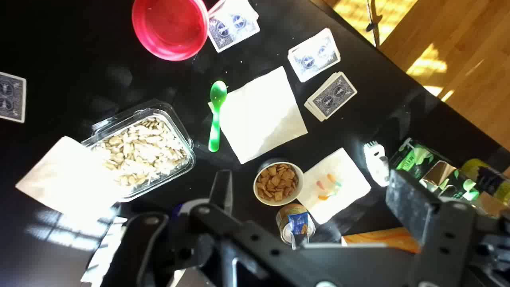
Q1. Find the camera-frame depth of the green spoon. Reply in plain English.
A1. Depth: 56.9cm.

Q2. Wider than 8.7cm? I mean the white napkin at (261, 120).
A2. yep

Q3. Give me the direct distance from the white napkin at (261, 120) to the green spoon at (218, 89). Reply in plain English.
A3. ~11.4cm

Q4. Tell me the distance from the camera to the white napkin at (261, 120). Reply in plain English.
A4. It's 62.3cm away.

